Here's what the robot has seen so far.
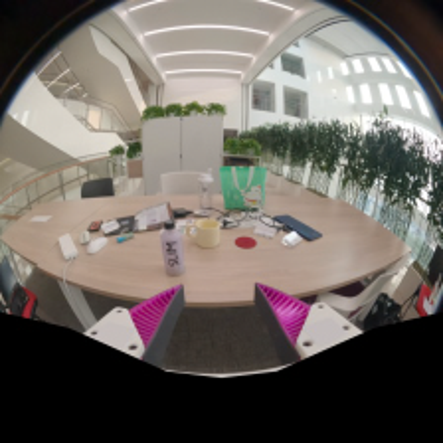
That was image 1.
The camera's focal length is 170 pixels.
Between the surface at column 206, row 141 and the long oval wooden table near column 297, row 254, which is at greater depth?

surface at column 206, row 141

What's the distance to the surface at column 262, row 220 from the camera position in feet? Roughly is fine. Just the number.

3

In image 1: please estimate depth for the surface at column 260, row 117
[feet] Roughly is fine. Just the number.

20

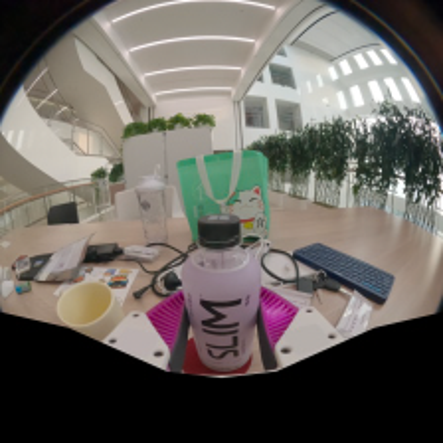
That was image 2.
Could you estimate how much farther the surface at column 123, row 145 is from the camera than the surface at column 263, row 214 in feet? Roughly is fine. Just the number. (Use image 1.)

6

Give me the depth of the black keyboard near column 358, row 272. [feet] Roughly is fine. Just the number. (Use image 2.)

1

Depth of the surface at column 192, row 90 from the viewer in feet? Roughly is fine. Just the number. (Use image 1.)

20

